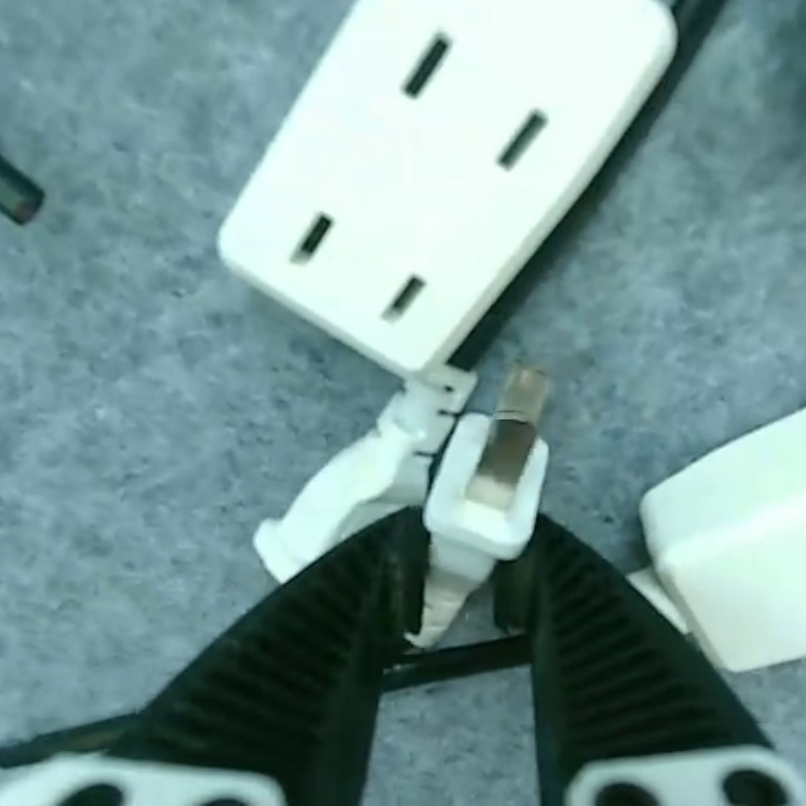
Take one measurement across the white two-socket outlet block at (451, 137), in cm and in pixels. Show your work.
Actual size ~ 2.9 cm
Endpoints: (325, 53), (565, 213)
Size in pixels = sqrt((565 - 325)**2 + (213 - 53)**2) = 288 px
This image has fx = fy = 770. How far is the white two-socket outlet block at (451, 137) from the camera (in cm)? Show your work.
Depth = focal length * actual size / size in pixels = 770 * 2.9 / 288 = 7.8 cm
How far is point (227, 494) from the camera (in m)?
0.124
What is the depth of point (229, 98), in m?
0.096
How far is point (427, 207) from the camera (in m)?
0.082
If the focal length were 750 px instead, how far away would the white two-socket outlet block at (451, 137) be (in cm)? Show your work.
Depth = focal length * actual size / size in pixels = 750 * 2.9 / 288 = 7.6 cm
